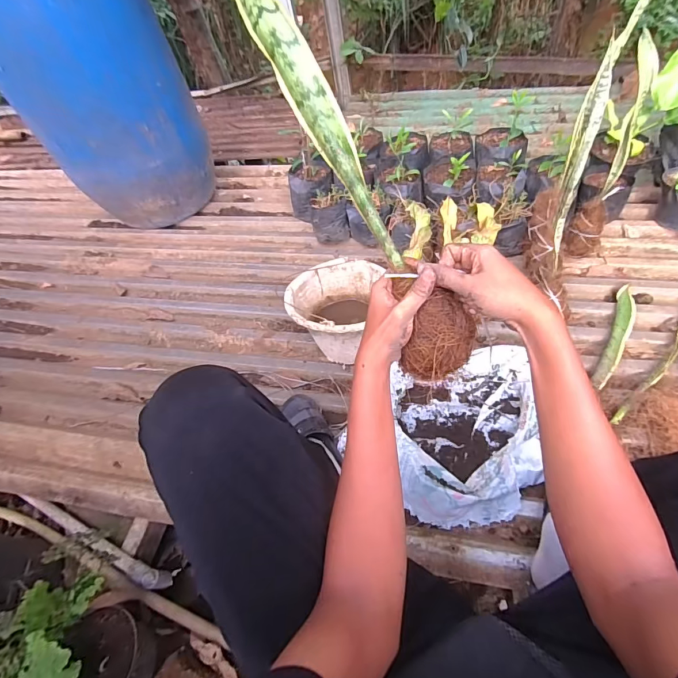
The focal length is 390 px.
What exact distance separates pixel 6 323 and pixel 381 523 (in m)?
1.35

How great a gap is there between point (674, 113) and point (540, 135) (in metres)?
0.45

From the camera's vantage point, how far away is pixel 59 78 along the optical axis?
100.8 cm

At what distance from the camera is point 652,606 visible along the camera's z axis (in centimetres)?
28.4

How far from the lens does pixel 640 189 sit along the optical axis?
43.59 inches

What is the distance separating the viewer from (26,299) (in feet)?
4.22

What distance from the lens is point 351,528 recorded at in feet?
1.31

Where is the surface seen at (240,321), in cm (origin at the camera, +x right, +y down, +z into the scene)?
(-26.3, -5.2, 109.2)

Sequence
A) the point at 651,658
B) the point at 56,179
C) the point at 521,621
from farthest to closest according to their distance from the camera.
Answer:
the point at 56,179 → the point at 521,621 → the point at 651,658

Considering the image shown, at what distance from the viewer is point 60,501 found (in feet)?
2.92

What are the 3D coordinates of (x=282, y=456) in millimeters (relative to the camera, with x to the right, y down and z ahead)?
(-53, 113, 397)

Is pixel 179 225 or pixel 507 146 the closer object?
pixel 507 146

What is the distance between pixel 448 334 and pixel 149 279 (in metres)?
1.12

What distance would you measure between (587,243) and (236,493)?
103.3 centimetres

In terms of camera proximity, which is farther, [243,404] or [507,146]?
[507,146]

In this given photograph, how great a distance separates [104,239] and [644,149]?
1738 mm

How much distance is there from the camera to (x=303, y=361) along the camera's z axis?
0.98 metres

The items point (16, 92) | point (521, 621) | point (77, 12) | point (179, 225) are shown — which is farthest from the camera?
point (179, 225)

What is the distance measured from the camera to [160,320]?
3.774 feet

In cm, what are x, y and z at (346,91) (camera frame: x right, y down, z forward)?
(3.9, -116.5, 175.6)

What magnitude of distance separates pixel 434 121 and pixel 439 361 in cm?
146.1

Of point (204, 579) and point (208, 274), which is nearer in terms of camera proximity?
point (204, 579)

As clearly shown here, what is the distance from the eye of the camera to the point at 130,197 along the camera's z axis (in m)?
1.29
